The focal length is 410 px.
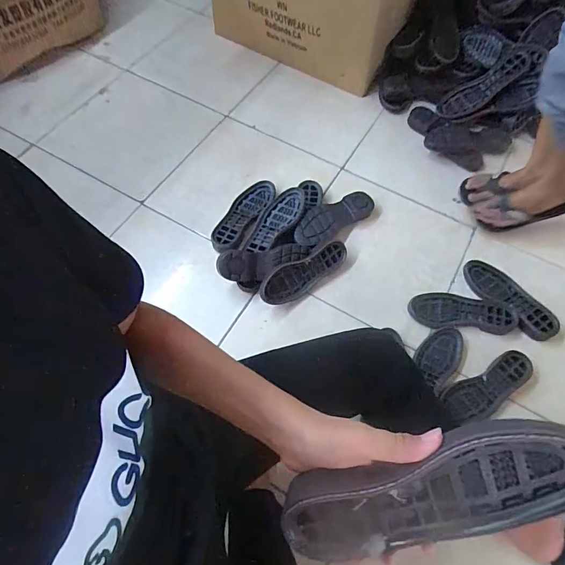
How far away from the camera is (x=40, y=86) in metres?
1.327

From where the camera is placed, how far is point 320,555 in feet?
1.108

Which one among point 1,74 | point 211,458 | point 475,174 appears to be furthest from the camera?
point 1,74

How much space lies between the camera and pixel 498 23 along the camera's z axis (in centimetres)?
114.2

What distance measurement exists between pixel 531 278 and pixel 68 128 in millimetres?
1458

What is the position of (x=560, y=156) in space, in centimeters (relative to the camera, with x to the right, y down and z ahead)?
(62.9, -28.6, 91.7)

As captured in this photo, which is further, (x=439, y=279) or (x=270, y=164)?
(x=270, y=164)

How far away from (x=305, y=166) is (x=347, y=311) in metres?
0.478

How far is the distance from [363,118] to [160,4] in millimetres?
968

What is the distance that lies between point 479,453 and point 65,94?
152.5cm

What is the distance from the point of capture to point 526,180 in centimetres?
99.7

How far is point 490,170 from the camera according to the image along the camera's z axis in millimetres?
1146

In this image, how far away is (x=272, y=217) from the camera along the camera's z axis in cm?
104.0

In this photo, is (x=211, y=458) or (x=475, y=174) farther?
(x=475, y=174)

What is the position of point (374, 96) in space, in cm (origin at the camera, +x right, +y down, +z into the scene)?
(29.4, -59.5, 129.9)

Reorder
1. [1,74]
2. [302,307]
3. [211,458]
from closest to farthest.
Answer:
[211,458] → [302,307] → [1,74]

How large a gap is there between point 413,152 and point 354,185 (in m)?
0.228

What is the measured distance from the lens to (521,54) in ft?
3.718

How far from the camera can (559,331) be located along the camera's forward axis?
94.6 cm

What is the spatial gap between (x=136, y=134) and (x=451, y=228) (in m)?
1.056

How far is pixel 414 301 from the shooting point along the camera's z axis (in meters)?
0.976

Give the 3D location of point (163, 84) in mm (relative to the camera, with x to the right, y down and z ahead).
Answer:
(-396, -657, 1341)

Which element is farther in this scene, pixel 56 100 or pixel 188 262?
pixel 56 100
